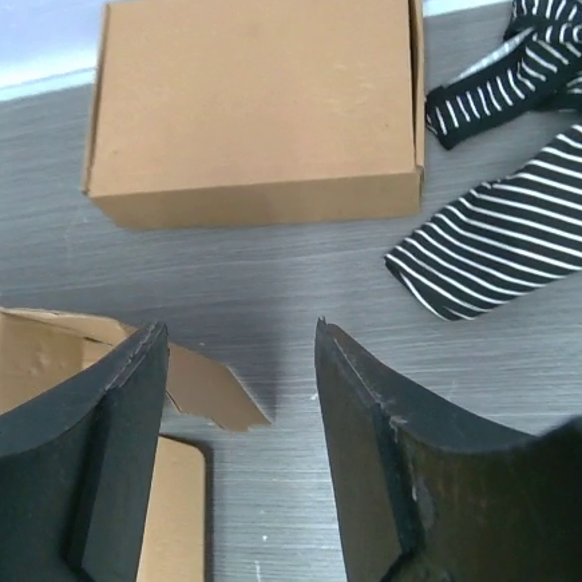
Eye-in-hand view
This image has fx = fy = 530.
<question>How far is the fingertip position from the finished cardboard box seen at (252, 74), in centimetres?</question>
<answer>30.5 cm</answer>
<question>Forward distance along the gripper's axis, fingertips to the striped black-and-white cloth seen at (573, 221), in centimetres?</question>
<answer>15.0 cm</answer>
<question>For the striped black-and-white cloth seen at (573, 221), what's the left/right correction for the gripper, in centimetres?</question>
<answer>right by 20.9 cm</answer>
